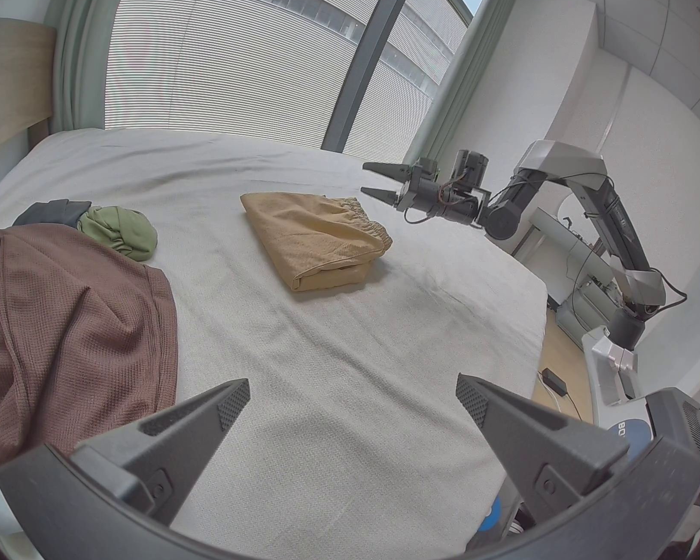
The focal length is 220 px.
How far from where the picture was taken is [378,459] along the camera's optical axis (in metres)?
0.182

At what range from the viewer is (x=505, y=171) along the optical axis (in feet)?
5.129

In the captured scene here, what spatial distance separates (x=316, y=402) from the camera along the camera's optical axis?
209 millimetres

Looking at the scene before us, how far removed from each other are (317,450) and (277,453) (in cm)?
3.6

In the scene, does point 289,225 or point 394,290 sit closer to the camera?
point 289,225

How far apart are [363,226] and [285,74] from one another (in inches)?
48.29

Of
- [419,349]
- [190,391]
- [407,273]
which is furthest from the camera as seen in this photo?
[407,273]

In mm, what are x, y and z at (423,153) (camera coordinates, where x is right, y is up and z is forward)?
(648, 1098, 1718)

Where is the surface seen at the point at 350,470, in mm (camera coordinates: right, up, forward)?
(0, -175, 167)

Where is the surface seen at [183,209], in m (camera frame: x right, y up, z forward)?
(-0.307, 0.126, 0.337)

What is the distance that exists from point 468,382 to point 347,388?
18.0cm

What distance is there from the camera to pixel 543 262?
2061 mm

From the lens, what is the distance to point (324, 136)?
136.8 cm

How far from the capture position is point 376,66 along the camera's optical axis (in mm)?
1085

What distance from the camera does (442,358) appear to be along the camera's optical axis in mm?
318

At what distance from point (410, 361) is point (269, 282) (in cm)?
22.7

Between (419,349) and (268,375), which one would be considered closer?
(268,375)

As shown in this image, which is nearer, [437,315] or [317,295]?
[317,295]

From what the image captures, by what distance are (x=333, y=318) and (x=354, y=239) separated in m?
0.157

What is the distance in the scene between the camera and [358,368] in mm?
258

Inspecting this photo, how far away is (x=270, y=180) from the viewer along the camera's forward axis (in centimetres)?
56.6

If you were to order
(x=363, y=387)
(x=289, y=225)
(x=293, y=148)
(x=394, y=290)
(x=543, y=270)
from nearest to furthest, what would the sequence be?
(x=363, y=387) → (x=289, y=225) → (x=394, y=290) → (x=293, y=148) → (x=543, y=270)

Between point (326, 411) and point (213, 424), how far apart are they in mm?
162
